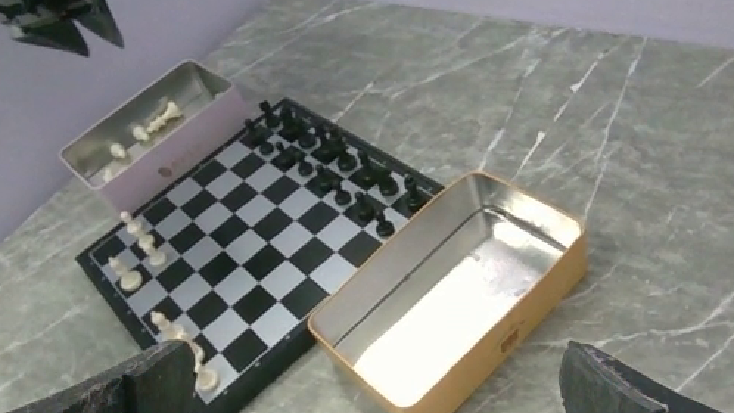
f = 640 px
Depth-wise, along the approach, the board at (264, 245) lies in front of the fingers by 315 millimetres.
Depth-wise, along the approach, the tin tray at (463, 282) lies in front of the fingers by 247 millimetres.
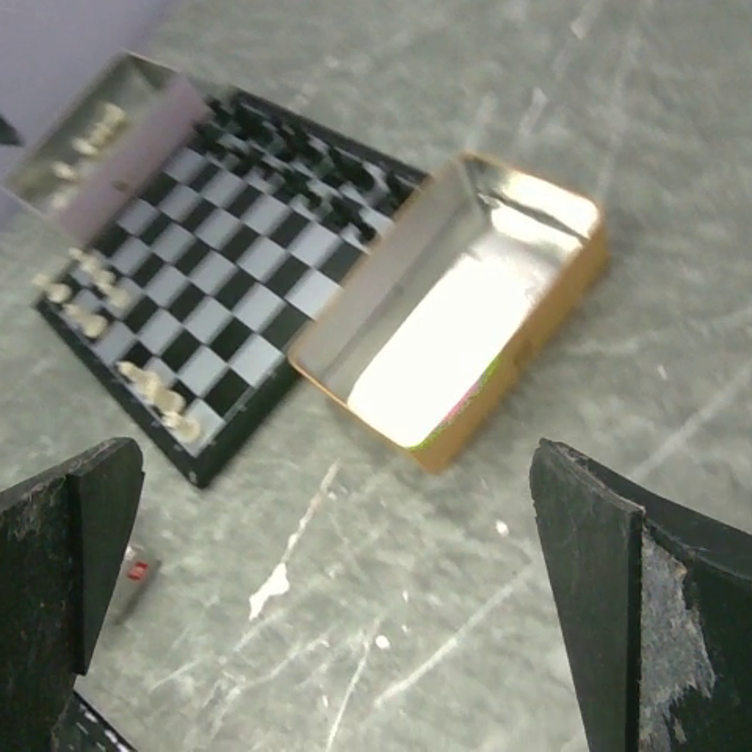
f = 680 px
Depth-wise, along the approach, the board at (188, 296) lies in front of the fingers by 318 millimetres.
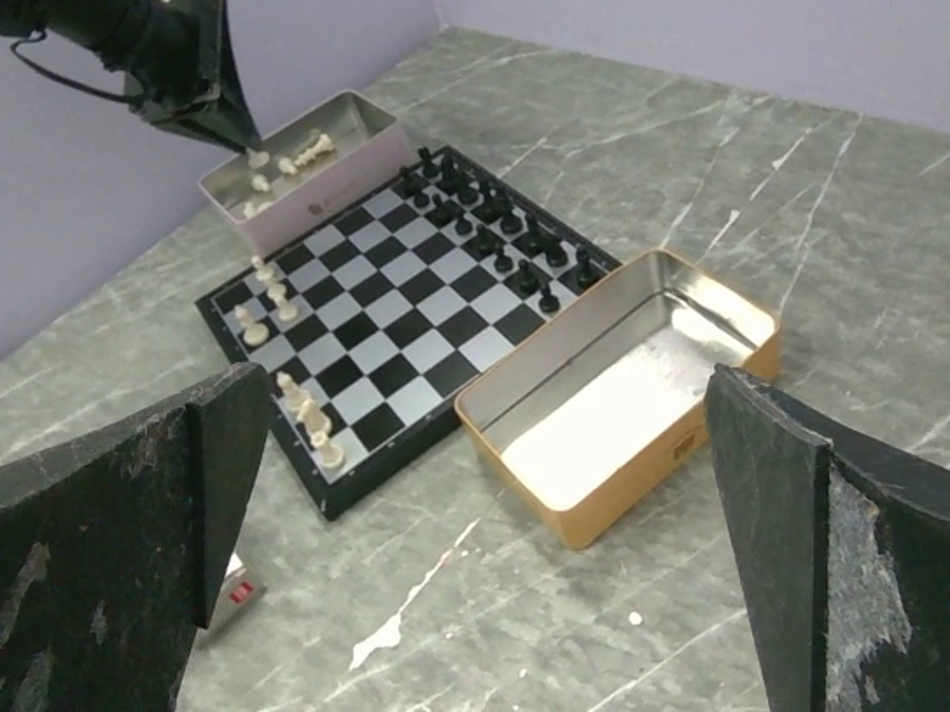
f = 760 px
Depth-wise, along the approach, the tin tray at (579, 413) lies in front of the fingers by 188 millimetres.
